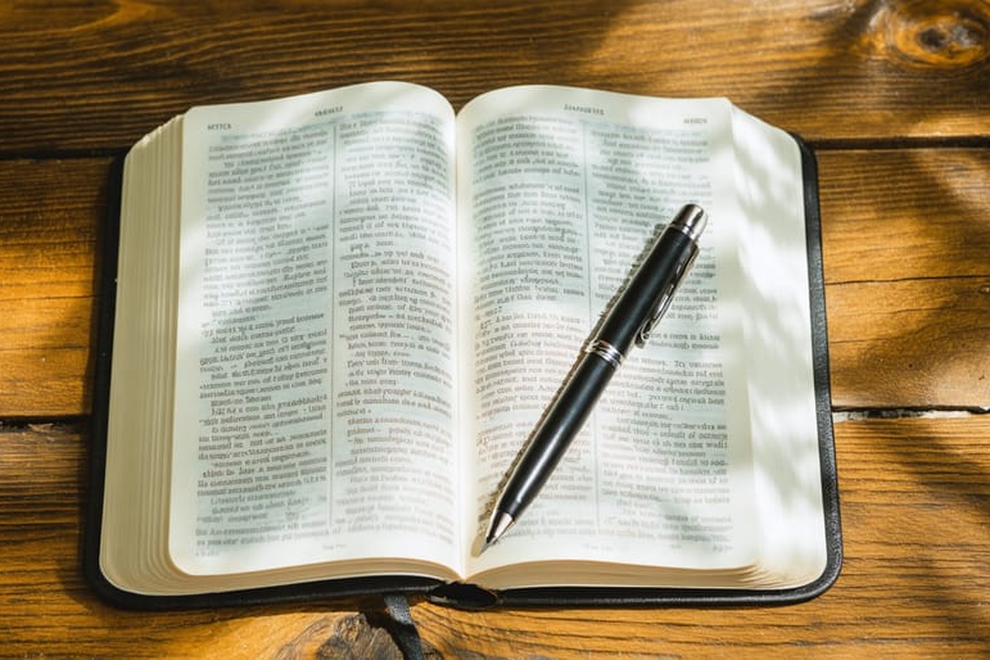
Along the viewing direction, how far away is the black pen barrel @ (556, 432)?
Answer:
The black pen barrel @ (556, 432) lies at roughly 517 millimetres from the camera.
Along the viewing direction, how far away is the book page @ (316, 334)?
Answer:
The book page @ (316, 334) lies at roughly 535 millimetres from the camera.
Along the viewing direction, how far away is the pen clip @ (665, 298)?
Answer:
The pen clip @ (665, 298) lies at roughly 539 millimetres from the camera.
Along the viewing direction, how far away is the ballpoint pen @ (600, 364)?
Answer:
The ballpoint pen @ (600, 364) lies at roughly 524 millimetres from the camera.
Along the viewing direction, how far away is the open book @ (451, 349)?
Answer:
The open book @ (451, 349) lies at roughly 537 millimetres from the camera.
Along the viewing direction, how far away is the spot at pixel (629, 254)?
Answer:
The spot at pixel (629, 254) lies at roughly 550 millimetres from the camera.
